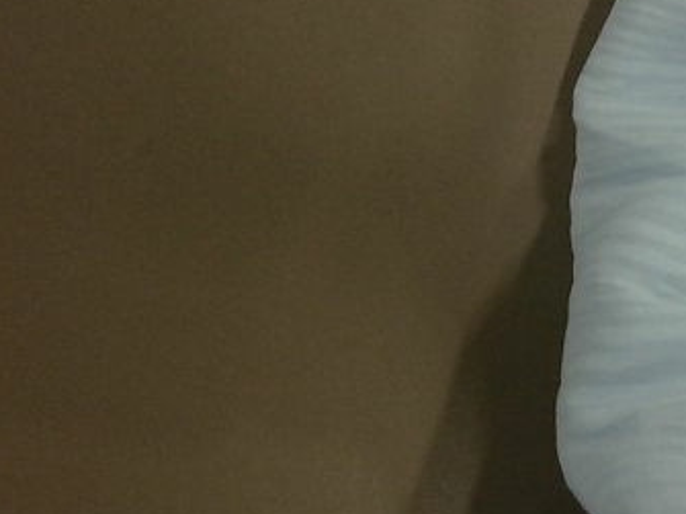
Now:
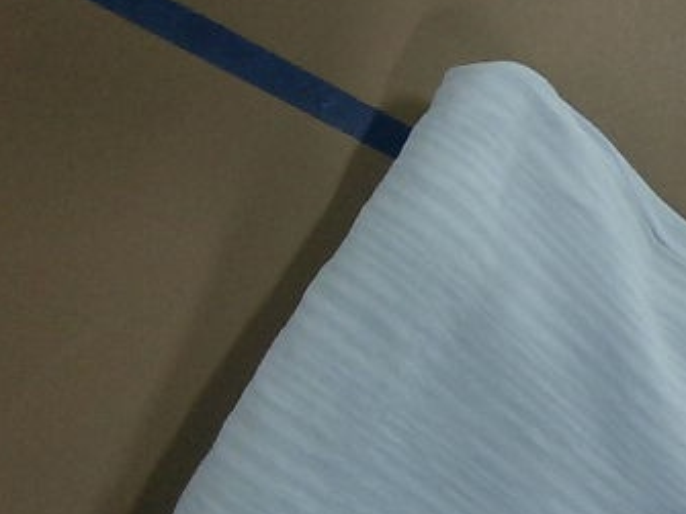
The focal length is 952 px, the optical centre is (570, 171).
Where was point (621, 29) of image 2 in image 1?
out of view
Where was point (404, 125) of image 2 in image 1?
out of view
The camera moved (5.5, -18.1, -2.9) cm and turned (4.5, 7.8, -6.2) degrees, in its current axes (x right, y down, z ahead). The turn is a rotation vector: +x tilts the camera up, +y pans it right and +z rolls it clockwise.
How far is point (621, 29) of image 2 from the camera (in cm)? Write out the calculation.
Same point in image 1: out of view, so can't triangulate
Depth by eye ~ 29.1 cm
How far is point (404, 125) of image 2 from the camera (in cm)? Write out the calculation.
Same point in image 1: out of view, so can't triangulate
Depth by eye ~ 26.3 cm
